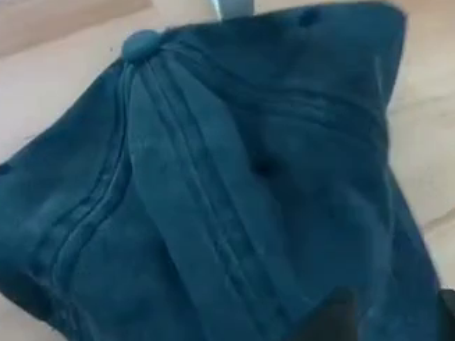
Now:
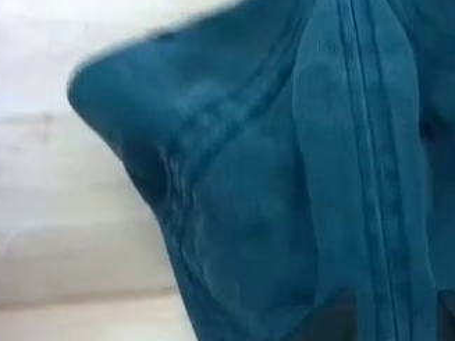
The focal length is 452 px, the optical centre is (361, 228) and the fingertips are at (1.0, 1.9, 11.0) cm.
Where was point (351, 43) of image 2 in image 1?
[171, 122]
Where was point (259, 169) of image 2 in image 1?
[126, 255]
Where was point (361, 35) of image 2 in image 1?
[177, 112]
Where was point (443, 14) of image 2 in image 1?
[246, 69]
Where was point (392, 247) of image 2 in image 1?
[256, 281]
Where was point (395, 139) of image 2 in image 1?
[229, 192]
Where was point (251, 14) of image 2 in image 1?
[77, 123]
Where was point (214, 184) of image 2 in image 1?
[86, 284]
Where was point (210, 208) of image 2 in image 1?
[90, 305]
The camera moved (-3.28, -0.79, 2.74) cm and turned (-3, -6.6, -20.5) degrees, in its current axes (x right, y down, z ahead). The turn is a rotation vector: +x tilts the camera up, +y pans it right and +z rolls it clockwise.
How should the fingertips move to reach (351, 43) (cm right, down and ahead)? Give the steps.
Same point in image 1: (171, 122)
Lens distortion: small
Corrected for the turn = (171, 122) rotated by (3, 6.6, 20.5) degrees = (278, 51)
Shift in x = 278 - 351 = -73 px
Pixels from centre = 278 - 361 = -83 px
Depth = (focal length × move right - pixels from centre × move ahead) / shift = (452 × (-3.28) - (-83) × 2.74) / (-73) = (-1482.56 - (-227.42)) / (-73) = -1255.14 / (-73) = 17.2 cm
Right of the camera = (x - centre x) × depth / focal length = (351 - 361) × 17.2 / 452 = -0.4 cm
Down from the camera = (y - centre y) × depth / focal length = (43 - 228) × 17.2 / 452 = -7.0 cm
From the fingertips = (right, down, depth) - fingertips = (-0.4, -7.0, 17.2) - (1.0, 1.9, 11.0) = (-1.4, -8.9, 6.2) cm
Between the fingers? no
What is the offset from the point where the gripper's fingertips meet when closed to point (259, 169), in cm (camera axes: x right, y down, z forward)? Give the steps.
Same point in image 1: (126, 255)
Lens distortion: small
Corrected for the turn = (126, 255) rotated by (3, 6.6, 20.5) degrees = (196, 160)
Shift in x = 196 - 259 = -63 px
Pixels from centre = 196 - 361 = -165 px
Depth = (focal length × move right - pixels from centre × move ahead) / shift = (452 × (-3.28) - (-165) × 2.74) / (-63) = (-1482.56 - (-452.1)) / (-63) = -1030.46 / (-63) = 16.4 cm
Right of the camera = (x - centre x) × depth / focal length = (259 - 361) × 16.4 / 452 = -3.7 cm
Down from the camera = (y - centre y) × depth / focal length = (169 - 228) × 16.4 / 452 = -2.1 cm
From the fingertips = (right, down, depth) - fingertips = (-3.7, -2.1, 16.4) - (1.0, 1.9, 11.0) = (-4.7, -4.0, 5.4) cm
Between the fingers? no
